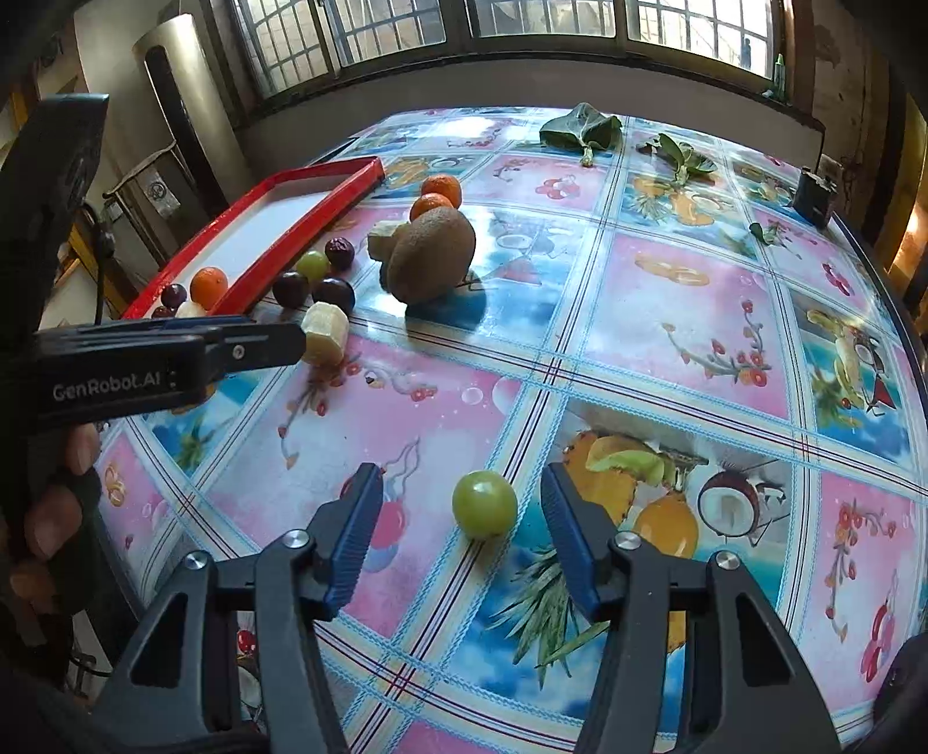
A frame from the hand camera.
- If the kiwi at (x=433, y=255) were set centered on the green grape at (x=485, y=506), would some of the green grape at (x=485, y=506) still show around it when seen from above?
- No
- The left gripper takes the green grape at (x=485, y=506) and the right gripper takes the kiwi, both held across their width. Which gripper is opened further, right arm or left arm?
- Right arm
